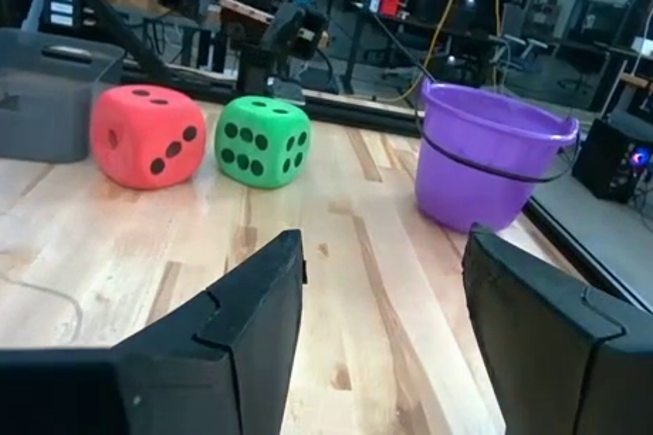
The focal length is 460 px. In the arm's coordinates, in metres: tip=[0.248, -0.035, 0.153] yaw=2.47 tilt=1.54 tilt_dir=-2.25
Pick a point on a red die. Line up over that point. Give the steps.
Red die: pixel (148, 131)
Going straight down, the gripper lands: below the picture
Offset right in the picture ~ -0.171 m
Offset up in the picture ~ 0.304 m
Picture right, in the arm's axes = (cos(yaw), sin(yaw)) = (cos(2.47), sin(2.47)) = (-0.783, 0.622)
Picture up, in the arm's axes = (-sin(yaw), cos(yaw)) = (-0.622, -0.783)
Move = offset right * picture right + offset up * picture up = -0.171 * (-0.783, 0.622) + 0.304 * (-0.622, -0.783) = (-0.055, -0.344) m
Goal = tip + move = (0.248, -0.035) + (-0.055, -0.344) = (0.193, -0.379) m
Length of the move = sqrt((-0.055)**2 + (-0.344)**2) = 0.348 m
Lined up to begin with (within 0.02 m)? 0.348 >= 0.02, so no
